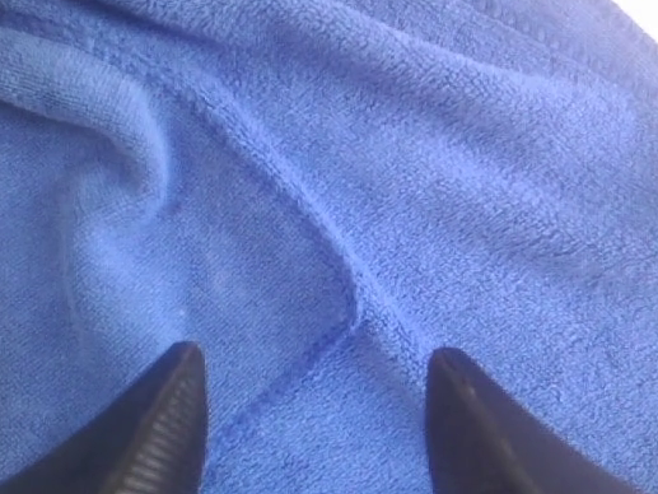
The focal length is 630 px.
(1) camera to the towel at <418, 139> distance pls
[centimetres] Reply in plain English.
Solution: The z-distance from the camera to the towel at <418, 139> is 18.2 cm.
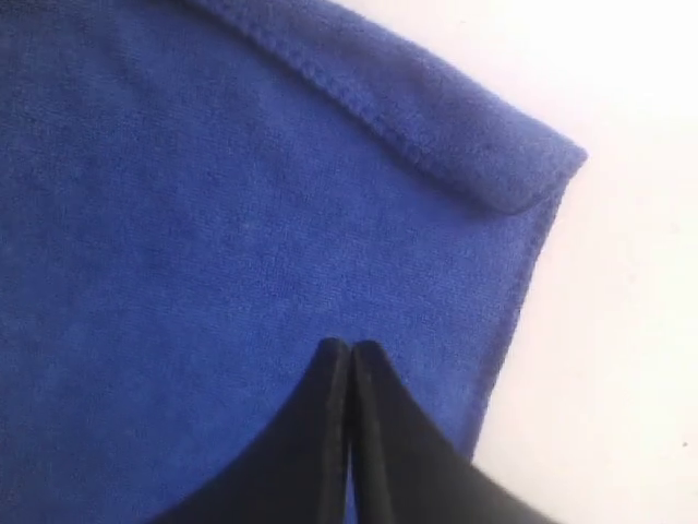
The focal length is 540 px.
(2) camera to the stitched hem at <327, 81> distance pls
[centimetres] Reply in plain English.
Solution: The z-distance from the camera to the stitched hem at <327, 81> is 18.5 cm.
